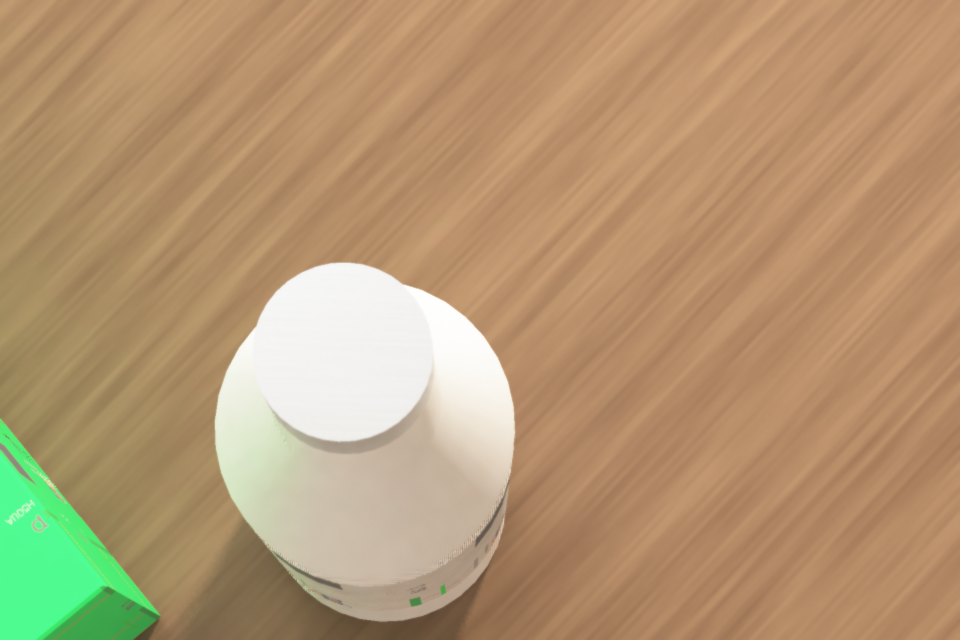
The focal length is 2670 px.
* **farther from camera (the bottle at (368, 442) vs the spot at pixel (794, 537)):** The spot at pixel (794, 537).
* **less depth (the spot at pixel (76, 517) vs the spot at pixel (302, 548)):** The spot at pixel (302, 548).
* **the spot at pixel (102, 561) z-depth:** 61.4cm.
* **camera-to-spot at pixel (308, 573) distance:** 55.2cm.
